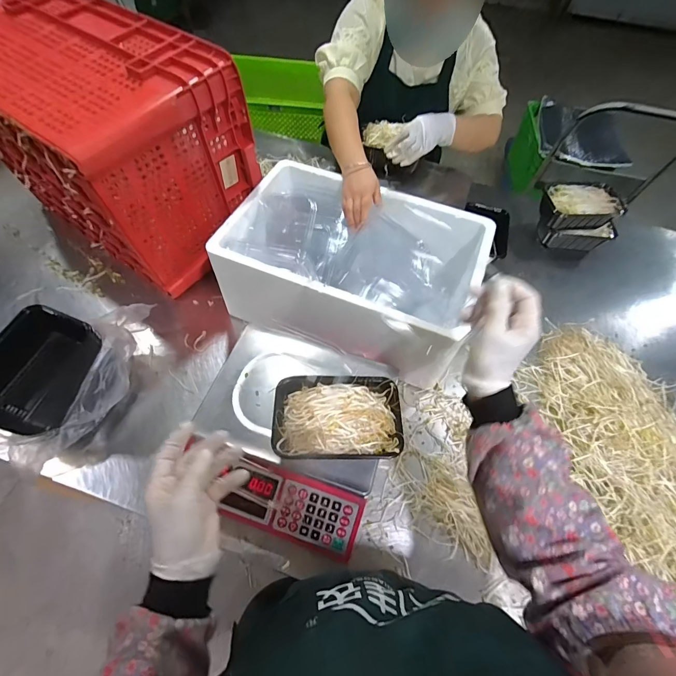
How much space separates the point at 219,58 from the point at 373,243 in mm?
431

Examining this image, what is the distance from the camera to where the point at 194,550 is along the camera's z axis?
0.325 m

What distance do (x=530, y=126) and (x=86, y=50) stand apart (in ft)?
7.015

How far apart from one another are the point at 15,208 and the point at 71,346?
0.641 metres

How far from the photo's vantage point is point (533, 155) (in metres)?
1.916

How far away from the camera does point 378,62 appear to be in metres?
0.838

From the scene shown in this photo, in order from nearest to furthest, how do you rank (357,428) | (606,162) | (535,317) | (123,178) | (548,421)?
(535,317)
(357,428)
(123,178)
(548,421)
(606,162)

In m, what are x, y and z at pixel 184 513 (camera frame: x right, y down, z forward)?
(-0.143, 0.165, 0.328)

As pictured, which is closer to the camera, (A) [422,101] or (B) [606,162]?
(A) [422,101]

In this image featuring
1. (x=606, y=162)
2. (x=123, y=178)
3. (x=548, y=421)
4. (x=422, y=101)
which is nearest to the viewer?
(x=123, y=178)

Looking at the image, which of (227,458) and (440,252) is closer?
(227,458)

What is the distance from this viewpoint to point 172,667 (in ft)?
0.935

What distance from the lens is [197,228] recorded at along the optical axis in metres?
0.758

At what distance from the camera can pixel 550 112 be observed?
1.962 m

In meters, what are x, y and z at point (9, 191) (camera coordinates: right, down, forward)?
(-0.927, -0.414, 0.989)

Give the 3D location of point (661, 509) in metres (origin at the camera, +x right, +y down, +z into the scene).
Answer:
(0.555, 0.294, 0.602)

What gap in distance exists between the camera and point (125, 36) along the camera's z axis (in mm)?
624

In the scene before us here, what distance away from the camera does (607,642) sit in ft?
0.870

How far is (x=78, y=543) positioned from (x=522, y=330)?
5.224ft

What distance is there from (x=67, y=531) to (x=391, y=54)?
1.788m

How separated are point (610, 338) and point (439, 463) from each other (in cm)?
55.5

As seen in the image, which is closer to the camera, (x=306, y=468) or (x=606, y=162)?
(x=306, y=468)

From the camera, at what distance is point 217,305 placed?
86.1cm
